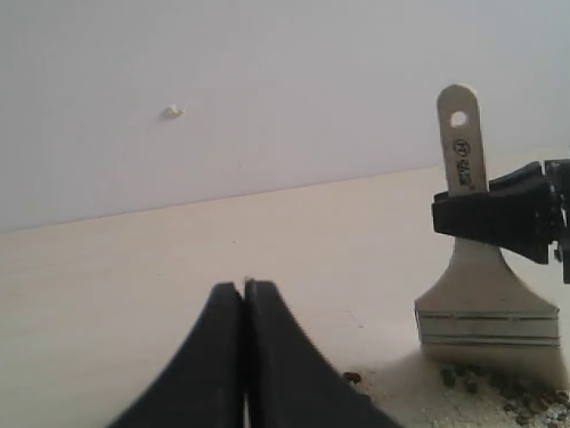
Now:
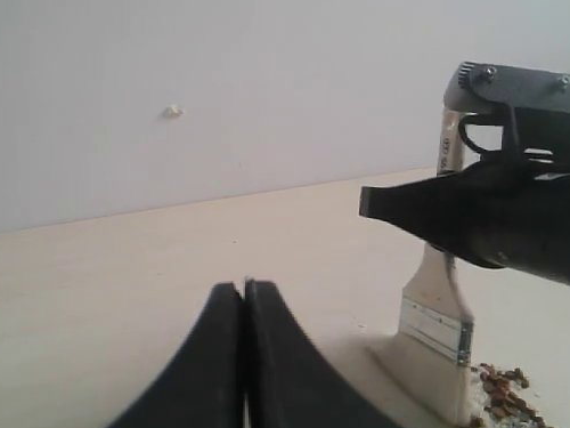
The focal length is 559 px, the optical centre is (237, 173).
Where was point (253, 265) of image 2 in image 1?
[254, 266]
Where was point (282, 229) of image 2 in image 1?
[283, 230]
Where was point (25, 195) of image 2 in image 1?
[25, 197]
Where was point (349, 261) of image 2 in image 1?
[350, 262]
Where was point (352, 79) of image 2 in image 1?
[353, 78]
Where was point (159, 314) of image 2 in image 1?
[160, 316]
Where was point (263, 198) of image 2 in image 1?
[264, 198]
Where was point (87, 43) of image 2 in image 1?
[86, 44]
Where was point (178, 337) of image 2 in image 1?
[179, 338]
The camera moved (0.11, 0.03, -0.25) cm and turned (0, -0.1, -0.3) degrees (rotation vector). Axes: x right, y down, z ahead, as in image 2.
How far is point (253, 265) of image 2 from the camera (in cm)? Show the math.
Same point in image 1: (254, 266)
Lens distortion: small
Corrected for the turn = (254, 266) rotated by (0, 0.1, 0.3) degrees = (254, 266)
Shift in x = 254 - 253 = 1 px, too small to triangulate
Estimated depth ≈ 58.5 cm
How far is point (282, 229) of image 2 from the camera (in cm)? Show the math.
Same point in image 1: (283, 230)
Lens distortion: small
Corrected for the turn = (283, 230) rotated by (0, 0.1, 0.3) degrees = (284, 230)
Shift in x = 284 - 282 = 2 px, too small to triangulate
Estimated depth ≈ 66.0 cm
